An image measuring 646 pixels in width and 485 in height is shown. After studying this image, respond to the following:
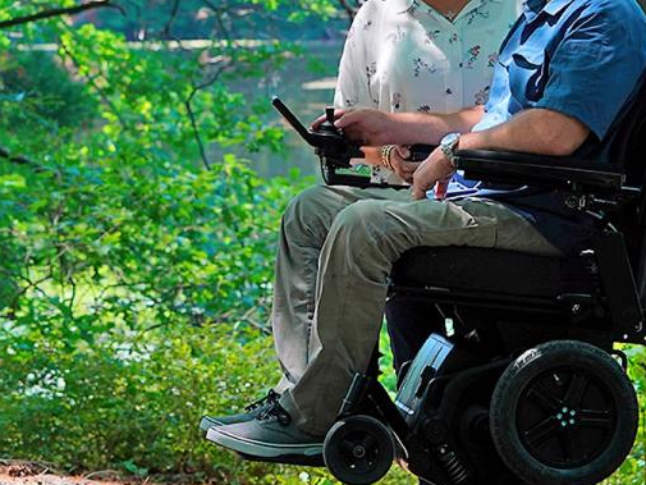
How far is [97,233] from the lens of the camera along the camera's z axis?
16.8 meters

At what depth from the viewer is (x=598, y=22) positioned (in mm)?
7034

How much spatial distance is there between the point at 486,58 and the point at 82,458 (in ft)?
15.3

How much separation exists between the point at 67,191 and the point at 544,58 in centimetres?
1003

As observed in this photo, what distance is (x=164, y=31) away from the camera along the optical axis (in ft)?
69.1

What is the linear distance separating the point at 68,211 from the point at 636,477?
5574 millimetres

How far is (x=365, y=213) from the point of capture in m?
6.98

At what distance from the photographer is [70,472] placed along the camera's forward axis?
12370 mm

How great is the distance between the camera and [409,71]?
328 inches

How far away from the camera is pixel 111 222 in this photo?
16.8 m

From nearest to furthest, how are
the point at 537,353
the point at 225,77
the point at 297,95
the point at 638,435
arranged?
1. the point at 537,353
2. the point at 638,435
3. the point at 225,77
4. the point at 297,95

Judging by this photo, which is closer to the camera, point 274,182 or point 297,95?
point 274,182

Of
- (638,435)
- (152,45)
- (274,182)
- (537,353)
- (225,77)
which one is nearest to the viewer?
(537,353)

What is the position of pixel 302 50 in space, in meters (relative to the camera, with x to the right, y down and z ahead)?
(-0.17, -1.63, 26.99)

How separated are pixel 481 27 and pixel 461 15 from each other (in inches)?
2.7

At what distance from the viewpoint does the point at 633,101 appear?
711cm

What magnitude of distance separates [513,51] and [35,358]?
21.0 feet

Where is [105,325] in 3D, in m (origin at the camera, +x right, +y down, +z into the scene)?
(-1.03, 0.39, 15.12)

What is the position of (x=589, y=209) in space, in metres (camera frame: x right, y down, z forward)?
(0.59, -0.07, 7.03)

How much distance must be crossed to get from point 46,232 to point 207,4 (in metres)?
5.43

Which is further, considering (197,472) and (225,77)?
(225,77)

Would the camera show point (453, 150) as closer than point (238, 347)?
Yes

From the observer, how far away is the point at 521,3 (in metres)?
8.56
